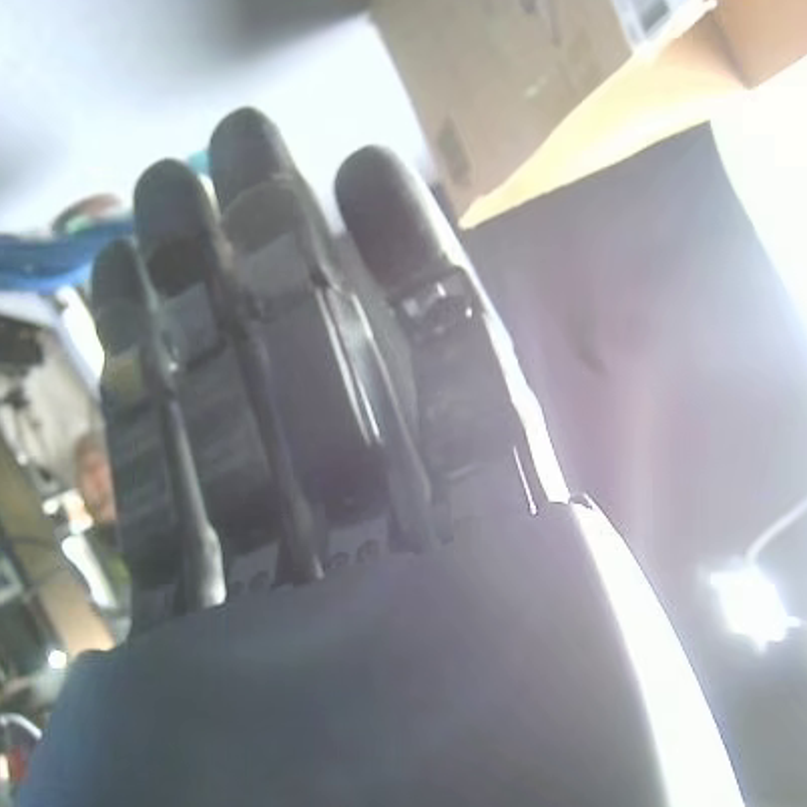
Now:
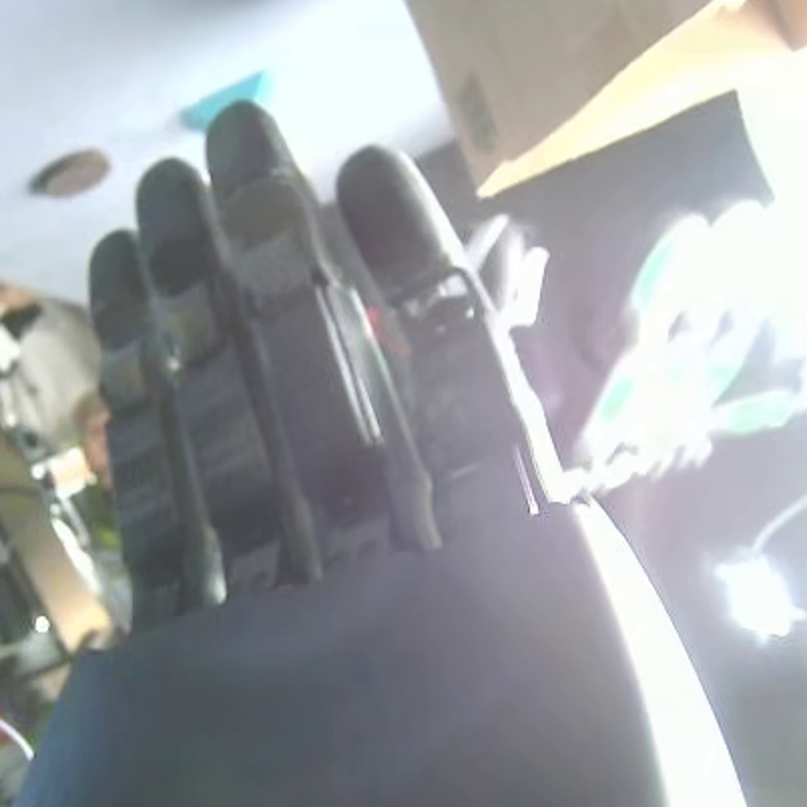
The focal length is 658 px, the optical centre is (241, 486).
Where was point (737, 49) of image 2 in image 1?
[692, 89]
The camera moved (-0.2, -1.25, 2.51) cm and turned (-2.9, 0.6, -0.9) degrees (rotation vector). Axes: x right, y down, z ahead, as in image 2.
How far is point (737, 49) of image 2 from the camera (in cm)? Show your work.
Match in image 1: (692, 89)
Lens distortion: too large to triangulate
Depth ~ 33.3 cm
